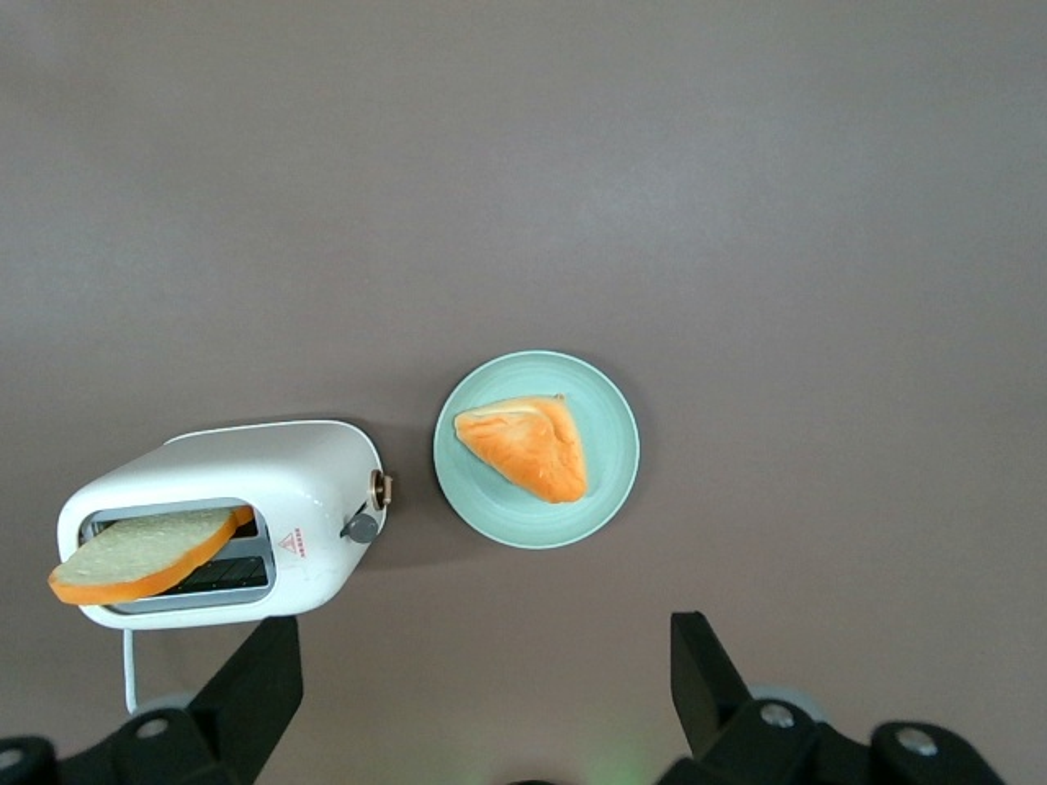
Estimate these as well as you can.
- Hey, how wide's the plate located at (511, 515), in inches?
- That'd be about 7.9 in.
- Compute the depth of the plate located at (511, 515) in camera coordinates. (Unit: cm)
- Depth: 63.9 cm.
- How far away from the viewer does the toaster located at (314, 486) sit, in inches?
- Around 19.3 in.
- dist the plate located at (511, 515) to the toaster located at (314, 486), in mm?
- Around 216 mm, point to point.
